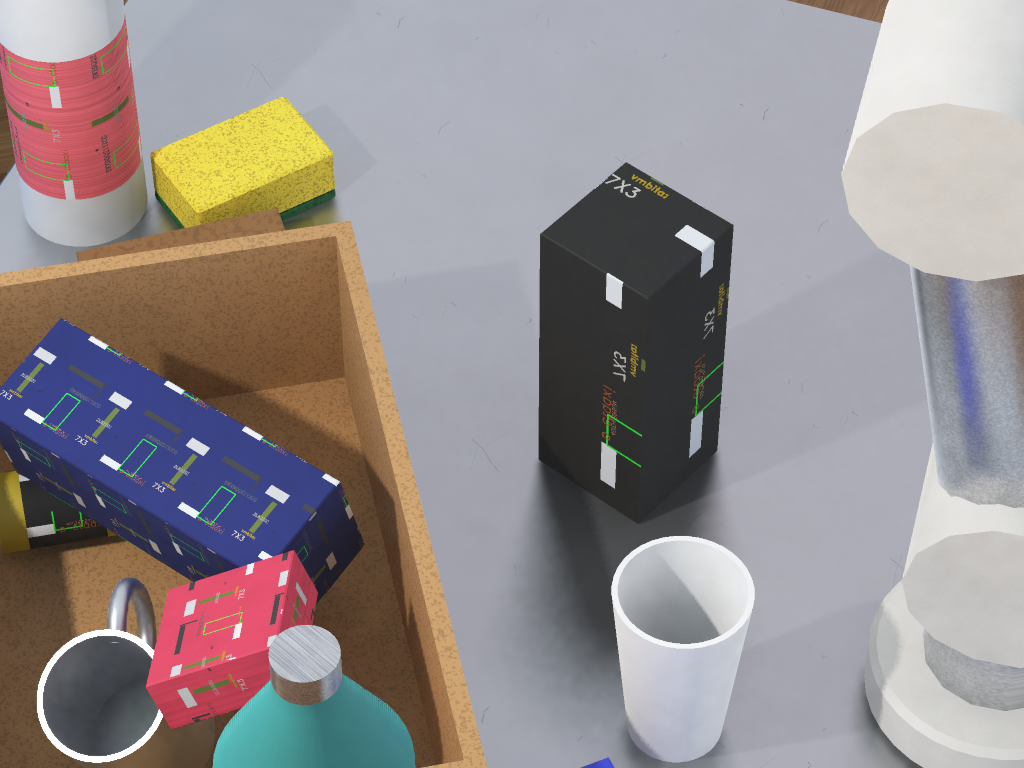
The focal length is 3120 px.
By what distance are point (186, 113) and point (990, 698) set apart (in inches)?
26.23

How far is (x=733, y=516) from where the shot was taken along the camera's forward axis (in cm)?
175.0

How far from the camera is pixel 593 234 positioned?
5.379 ft

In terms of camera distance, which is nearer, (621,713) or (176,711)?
(176,711)

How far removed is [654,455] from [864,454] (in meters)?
0.14

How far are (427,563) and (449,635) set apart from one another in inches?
1.85

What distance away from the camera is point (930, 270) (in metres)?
1.37

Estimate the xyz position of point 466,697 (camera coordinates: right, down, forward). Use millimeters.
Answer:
(-22, 153, 1519)

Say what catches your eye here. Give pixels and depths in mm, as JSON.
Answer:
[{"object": "box", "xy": [225, 637], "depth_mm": 1519}]

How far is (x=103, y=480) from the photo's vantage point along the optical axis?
1.62 m

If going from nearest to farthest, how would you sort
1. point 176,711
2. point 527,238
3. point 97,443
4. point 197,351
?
point 176,711, point 97,443, point 197,351, point 527,238

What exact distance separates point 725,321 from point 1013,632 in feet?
0.85

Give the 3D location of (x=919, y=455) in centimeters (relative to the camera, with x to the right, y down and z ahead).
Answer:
(23.2, 4.1, 177.9)

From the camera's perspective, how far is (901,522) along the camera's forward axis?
5.730 ft

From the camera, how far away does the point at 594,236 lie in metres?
1.64

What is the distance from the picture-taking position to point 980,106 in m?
1.30

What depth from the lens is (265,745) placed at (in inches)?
51.91

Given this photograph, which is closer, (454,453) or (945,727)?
(945,727)
